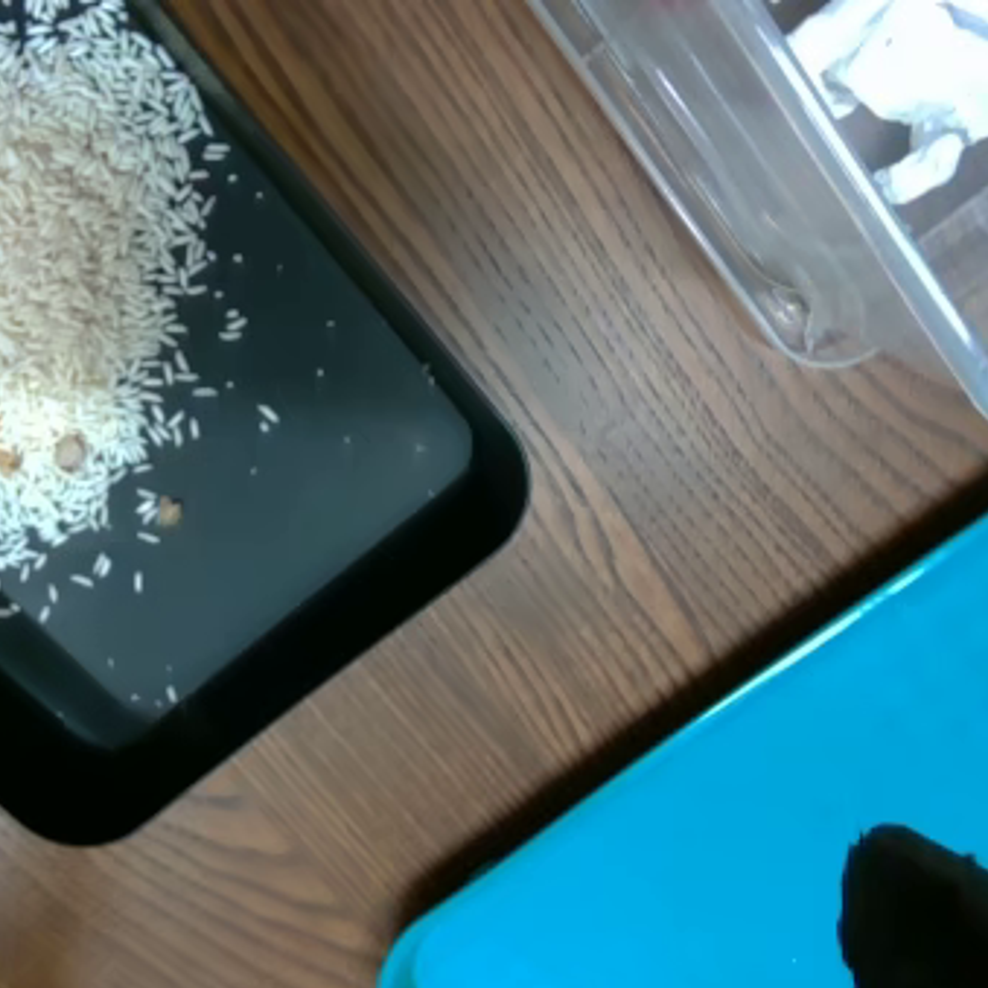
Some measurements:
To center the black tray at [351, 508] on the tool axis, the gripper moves 1.5 cm to the left and 5.2 cm down.
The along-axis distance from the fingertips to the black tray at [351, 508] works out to 19.7 cm.
